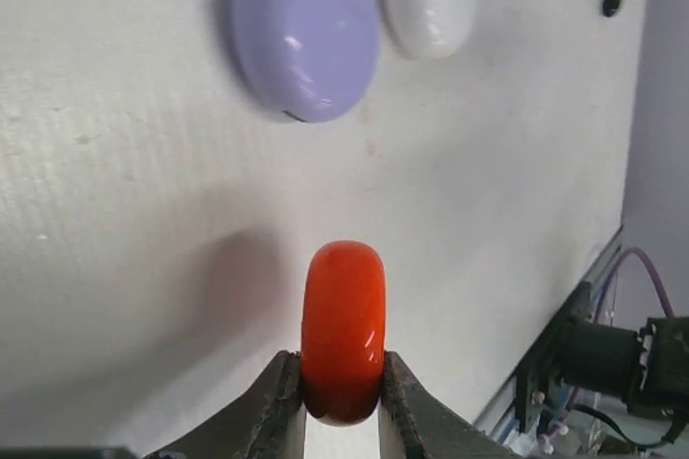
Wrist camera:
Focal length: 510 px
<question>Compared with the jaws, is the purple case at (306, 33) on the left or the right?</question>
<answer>Left.</answer>
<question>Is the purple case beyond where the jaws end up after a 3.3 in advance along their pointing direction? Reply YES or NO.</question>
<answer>NO.</answer>
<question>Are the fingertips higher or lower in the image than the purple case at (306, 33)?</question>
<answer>Lower.</answer>
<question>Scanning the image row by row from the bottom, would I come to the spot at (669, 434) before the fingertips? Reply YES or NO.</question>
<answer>YES.</answer>
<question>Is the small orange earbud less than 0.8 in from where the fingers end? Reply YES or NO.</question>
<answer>NO.</answer>
